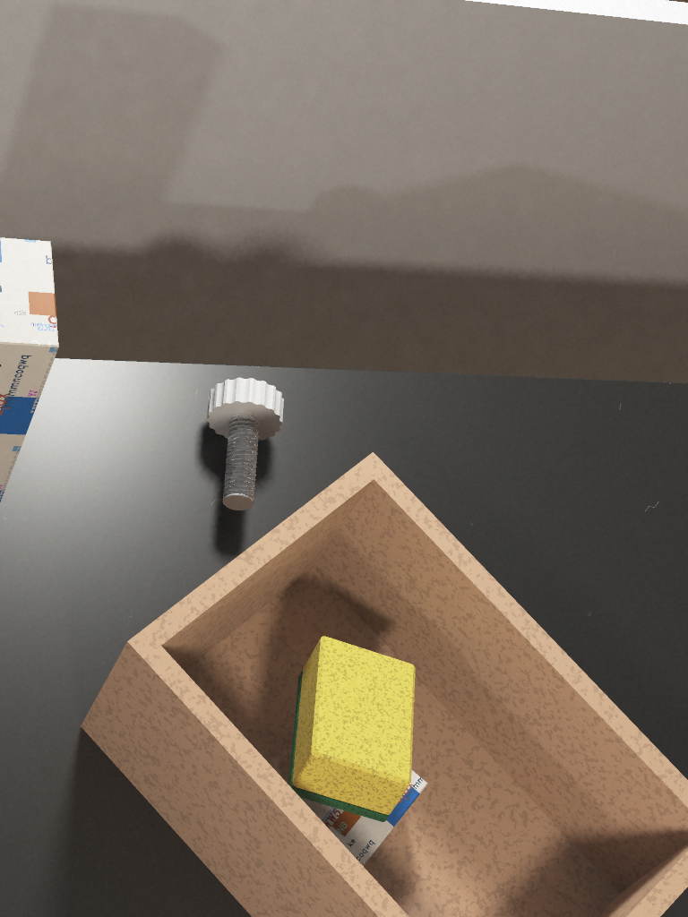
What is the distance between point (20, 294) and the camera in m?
1.084

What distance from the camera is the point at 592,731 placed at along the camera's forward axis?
1170 mm

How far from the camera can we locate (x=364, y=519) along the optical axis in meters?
1.217

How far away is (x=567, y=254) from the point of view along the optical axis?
1640mm

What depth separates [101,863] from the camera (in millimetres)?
1148

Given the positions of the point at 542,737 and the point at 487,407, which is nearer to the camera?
the point at 542,737

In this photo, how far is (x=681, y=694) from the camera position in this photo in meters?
1.329

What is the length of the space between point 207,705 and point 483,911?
23.9cm

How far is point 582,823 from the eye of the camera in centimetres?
122.7

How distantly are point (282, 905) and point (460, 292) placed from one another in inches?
26.53

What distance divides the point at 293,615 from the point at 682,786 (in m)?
0.263

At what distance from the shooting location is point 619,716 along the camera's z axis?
116.2 cm

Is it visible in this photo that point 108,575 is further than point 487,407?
No

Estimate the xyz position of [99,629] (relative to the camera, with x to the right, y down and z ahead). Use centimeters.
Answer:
(-14.6, 10.2, 121.9)

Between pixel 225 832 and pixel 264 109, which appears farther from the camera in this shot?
pixel 264 109

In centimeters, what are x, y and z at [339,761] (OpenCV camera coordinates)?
(-0.2, 16.5, 111.3)

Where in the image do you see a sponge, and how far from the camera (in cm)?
(353, 730), 113.2 cm

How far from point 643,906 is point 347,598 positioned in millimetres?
280
